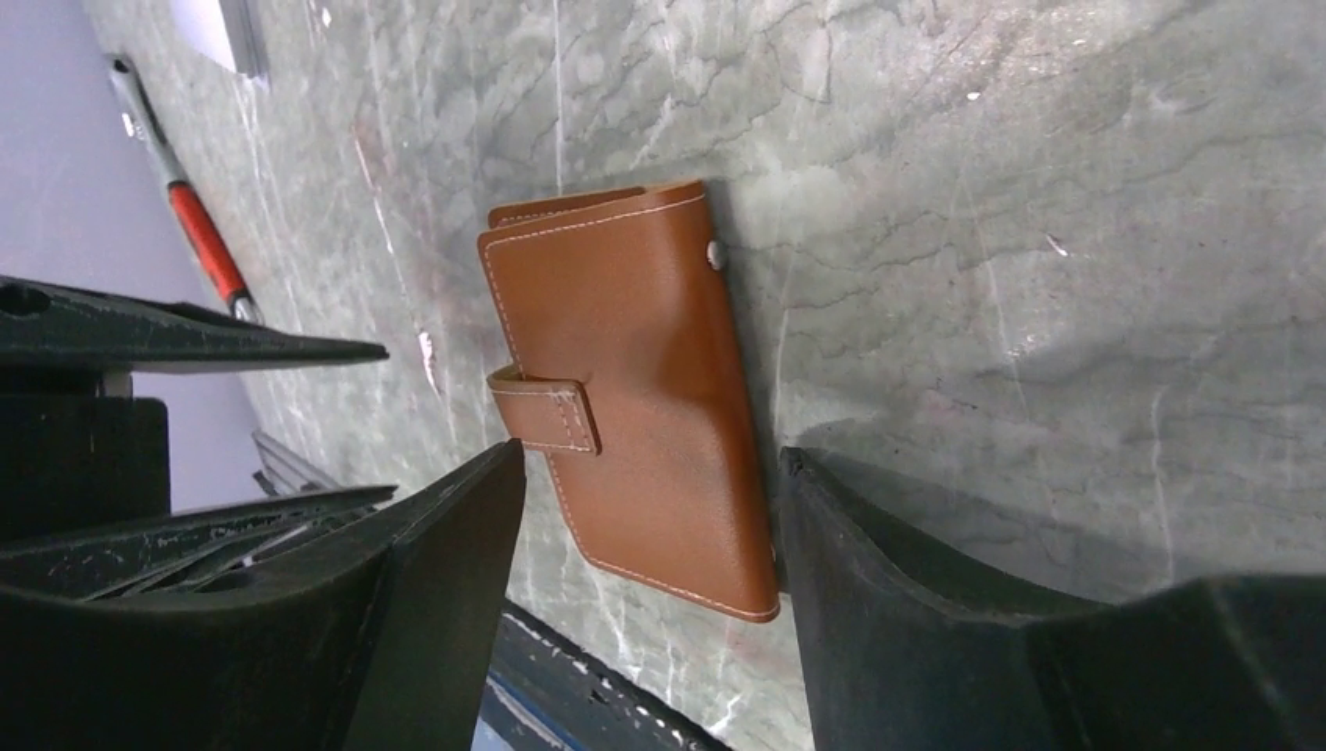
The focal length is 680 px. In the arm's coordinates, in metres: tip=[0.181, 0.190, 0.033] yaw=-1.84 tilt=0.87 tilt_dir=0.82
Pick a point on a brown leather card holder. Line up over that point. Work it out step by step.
Brown leather card holder: pixel (619, 390)
Going straight down, the gripper lands at: (685, 437)
Gap right in the image ~ -0.020 m
Gap up in the image ~ 0.005 m
Image right, in the arm's axes = (cos(yaw), sin(yaw)) = (cos(-1.84), sin(-1.84)) = (-0.266, -0.964)
Image up, in the arm's axes = (-sin(yaw), cos(yaw)) = (0.964, -0.266)
Move = gap right * image right + gap up * image up = -0.020 * (-0.266, -0.964) + 0.005 * (0.964, -0.266) = (0.010, 0.018) m
Goal = tip + move = (0.181, 0.190) + (0.010, 0.018) = (0.191, 0.208) m
Distance to move = sqrt(0.010**2 + 0.018**2) = 0.021 m
Lined up already (within 0.02 m)? 0.021 >= 0.02, so no
